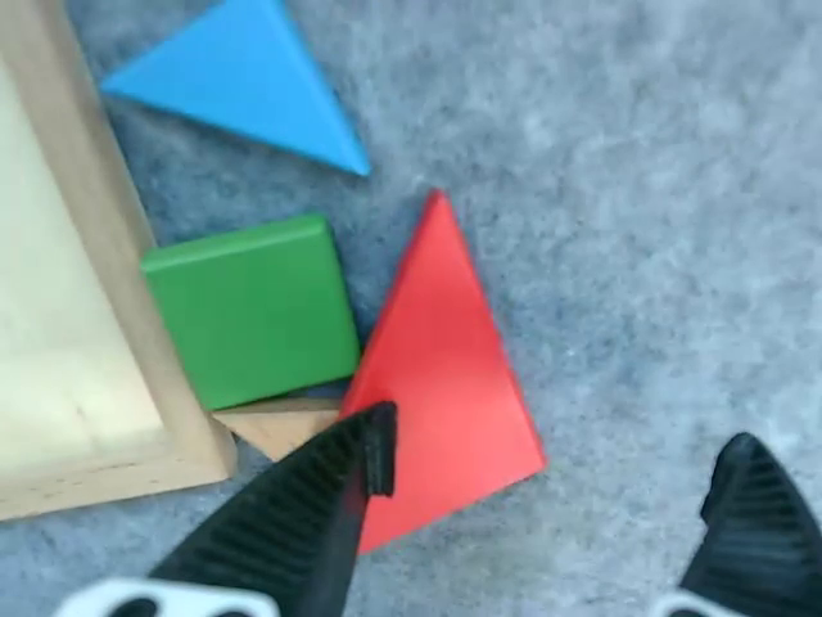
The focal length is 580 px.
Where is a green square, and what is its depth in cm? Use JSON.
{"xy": [251, 310], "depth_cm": 11.1}
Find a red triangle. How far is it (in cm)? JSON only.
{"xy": [443, 373], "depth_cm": 12.0}
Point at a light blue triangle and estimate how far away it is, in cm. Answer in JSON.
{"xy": [245, 84], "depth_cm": 9.3}
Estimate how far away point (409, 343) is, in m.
0.117
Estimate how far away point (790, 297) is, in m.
0.111
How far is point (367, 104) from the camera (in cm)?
9.7
